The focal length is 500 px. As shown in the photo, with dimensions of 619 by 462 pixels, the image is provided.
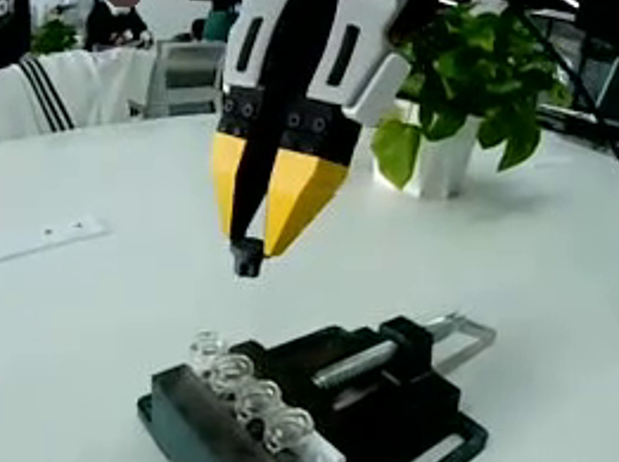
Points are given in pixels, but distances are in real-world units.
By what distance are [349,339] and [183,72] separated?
3317mm

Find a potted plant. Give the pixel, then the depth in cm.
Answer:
(475, 74), 64.2 cm

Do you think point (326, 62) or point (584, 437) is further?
point (584, 437)

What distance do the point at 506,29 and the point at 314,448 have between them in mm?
638

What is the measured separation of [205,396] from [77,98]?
1.057 metres

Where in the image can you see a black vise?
[373, 420]

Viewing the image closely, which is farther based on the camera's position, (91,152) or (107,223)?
(91,152)

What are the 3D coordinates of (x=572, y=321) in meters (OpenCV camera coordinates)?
(0.245, 0.077, 0.418)

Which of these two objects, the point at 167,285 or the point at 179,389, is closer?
the point at 179,389

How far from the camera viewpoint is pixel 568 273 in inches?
20.67

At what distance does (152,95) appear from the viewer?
3.971ft

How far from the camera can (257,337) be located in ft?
1.155

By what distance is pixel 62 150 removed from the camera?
859 mm

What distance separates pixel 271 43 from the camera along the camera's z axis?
21.1cm

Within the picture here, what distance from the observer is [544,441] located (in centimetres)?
26.3

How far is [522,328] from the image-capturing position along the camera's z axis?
0.396 meters

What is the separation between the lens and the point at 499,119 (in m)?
0.694

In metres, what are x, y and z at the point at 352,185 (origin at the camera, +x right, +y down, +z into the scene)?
(0.062, -0.068, 0.747)

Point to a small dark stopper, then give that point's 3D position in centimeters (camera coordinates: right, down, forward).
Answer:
[247,259], at (-2.7, 1.2, 22.3)

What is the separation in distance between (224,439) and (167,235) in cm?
34.7
